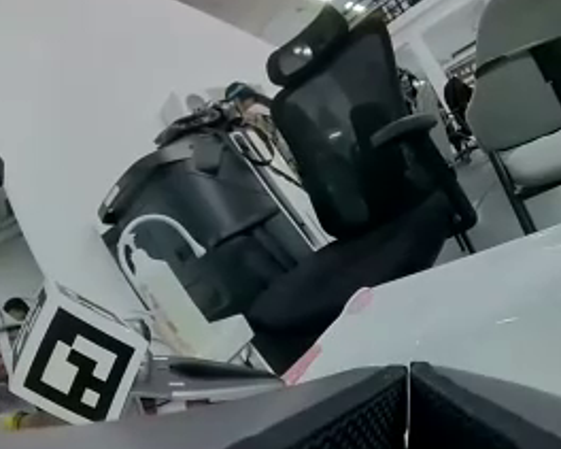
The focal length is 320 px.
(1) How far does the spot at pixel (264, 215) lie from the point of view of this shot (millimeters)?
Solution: It's roughly 1039 mm from the lens.
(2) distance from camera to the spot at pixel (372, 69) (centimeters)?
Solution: It's roughly 85.7 cm from the lens.
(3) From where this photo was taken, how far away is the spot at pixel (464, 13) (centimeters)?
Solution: 417.3 cm, roughly.
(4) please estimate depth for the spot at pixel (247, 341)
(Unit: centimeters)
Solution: Somewhere near 71.5 cm.
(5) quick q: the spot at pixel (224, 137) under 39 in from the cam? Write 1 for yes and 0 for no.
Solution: 0
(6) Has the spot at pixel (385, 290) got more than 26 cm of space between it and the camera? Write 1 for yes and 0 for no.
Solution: 1
